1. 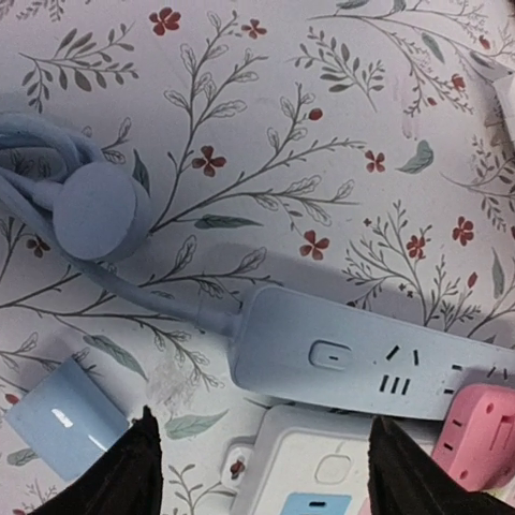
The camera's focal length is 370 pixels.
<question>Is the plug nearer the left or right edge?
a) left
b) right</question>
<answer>b</answer>
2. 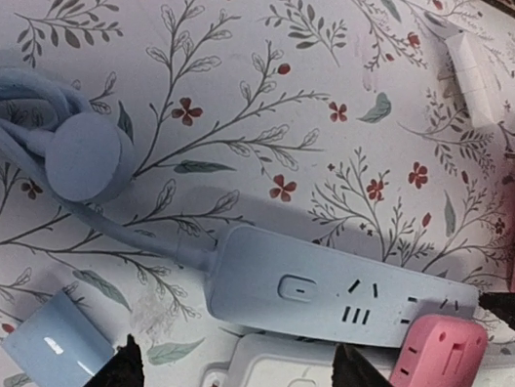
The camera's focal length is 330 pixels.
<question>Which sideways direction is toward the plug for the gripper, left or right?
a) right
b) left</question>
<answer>a</answer>
